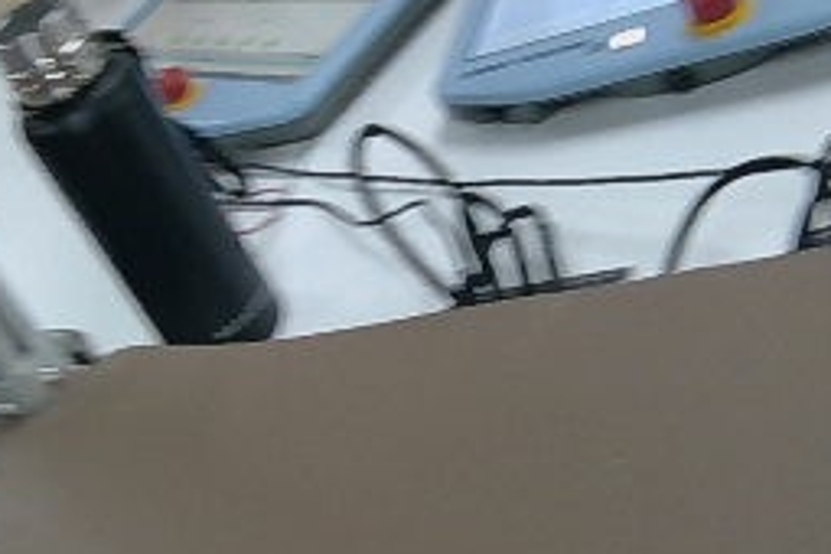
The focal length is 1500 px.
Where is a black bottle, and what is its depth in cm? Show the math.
Position in the image: (125, 167)
Edge pixels: (78, 211), (187, 145)
Apparent span = sqrt((187 - 78)**2 + (211 - 145)**2) = 127 px
Actual span ~ 6.4 cm
Depth = focal length * actual span / apparent span = 1500 * 6.4 / 127 = 75.6 cm
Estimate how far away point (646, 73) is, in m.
0.806
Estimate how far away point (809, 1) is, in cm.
78.3
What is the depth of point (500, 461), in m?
0.521
